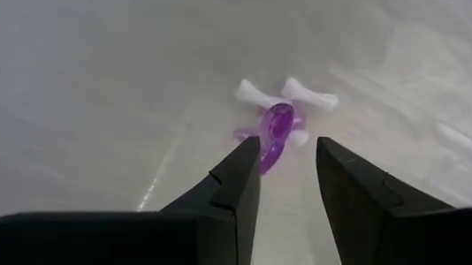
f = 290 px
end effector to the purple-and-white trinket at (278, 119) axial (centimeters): 2.3
